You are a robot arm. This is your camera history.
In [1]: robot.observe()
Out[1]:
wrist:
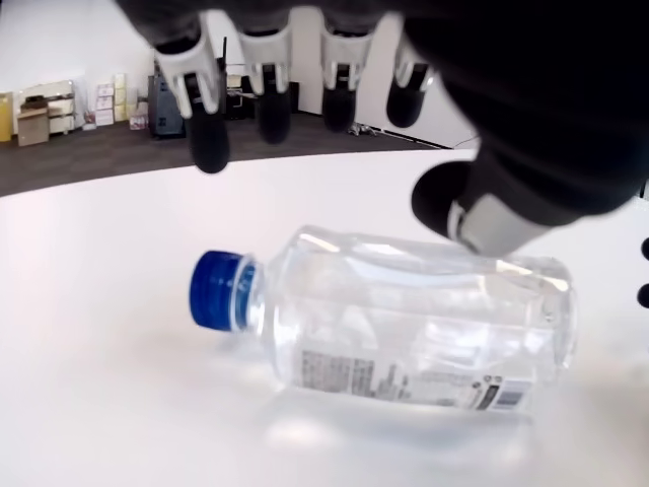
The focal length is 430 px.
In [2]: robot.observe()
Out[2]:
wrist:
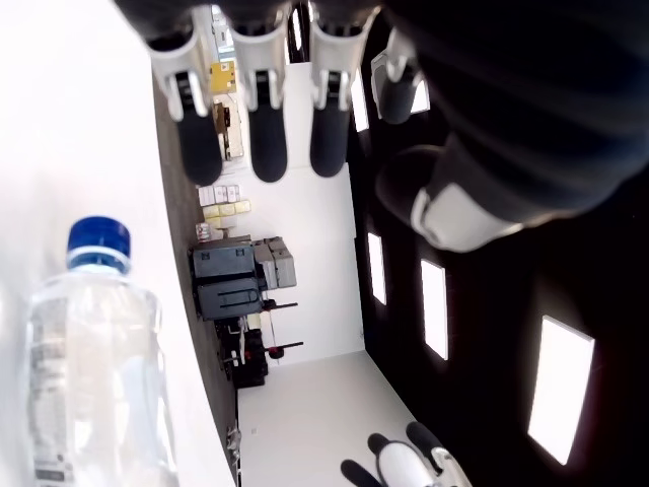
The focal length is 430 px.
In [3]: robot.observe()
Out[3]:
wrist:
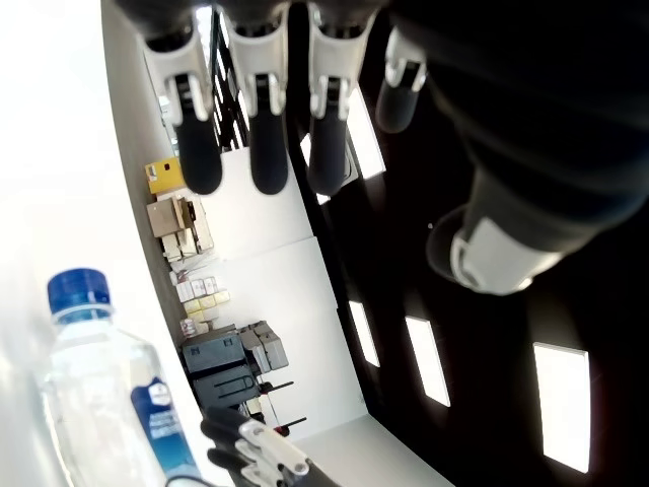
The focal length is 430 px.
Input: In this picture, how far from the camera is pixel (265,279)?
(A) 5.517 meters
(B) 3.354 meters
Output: A
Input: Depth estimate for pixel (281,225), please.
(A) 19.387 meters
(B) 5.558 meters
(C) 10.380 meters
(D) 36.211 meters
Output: B
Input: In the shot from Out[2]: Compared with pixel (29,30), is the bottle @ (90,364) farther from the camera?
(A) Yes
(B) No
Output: B
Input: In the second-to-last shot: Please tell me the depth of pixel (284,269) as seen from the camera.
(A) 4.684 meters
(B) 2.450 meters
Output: A
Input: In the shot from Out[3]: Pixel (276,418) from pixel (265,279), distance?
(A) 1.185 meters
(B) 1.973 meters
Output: B
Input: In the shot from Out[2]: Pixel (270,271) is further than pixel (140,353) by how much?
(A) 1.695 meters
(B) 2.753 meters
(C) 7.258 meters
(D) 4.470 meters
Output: D
